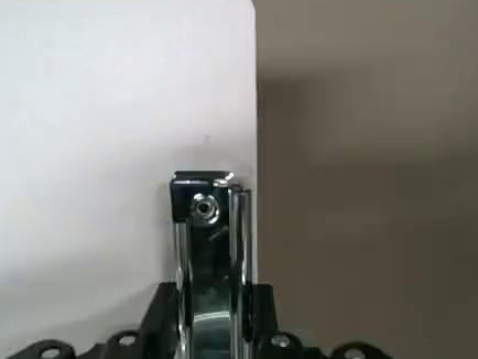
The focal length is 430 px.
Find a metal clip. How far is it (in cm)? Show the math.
Pixel: (212, 214)
Edge pixels: (180, 298), (248, 294)
Size in the image = √((248 - 180)² + (298 - 294)²) = 68 px
Real size ≈ 2.3 cm
Distance = focal length · real size / size in the image = 430 · 2.3 / 68 = 14.5 cm
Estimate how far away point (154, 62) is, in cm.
14.5
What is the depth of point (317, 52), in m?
0.298
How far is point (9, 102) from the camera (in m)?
0.150
